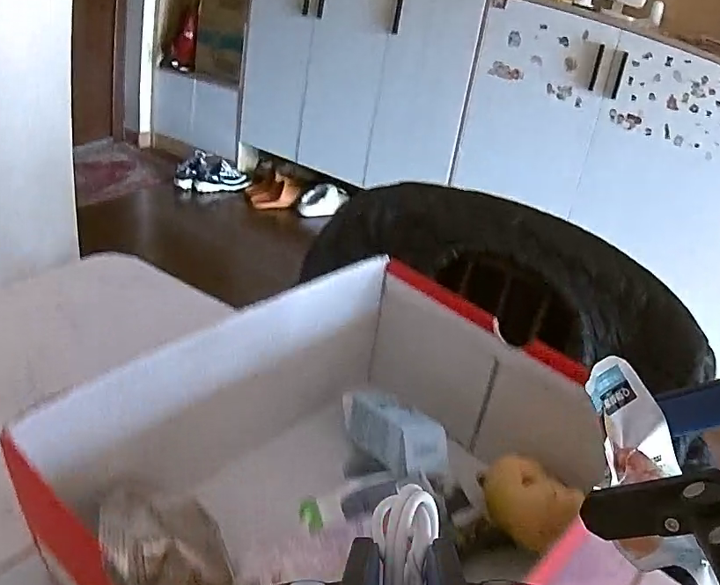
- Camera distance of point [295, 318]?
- 0.41 meters
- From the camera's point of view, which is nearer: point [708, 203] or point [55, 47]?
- point [55, 47]
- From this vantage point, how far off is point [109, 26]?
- 2.82 meters
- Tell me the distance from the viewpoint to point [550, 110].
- 1.84 meters
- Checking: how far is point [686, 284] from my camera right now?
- 1.74 meters
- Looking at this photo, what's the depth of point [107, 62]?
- 2.90 meters
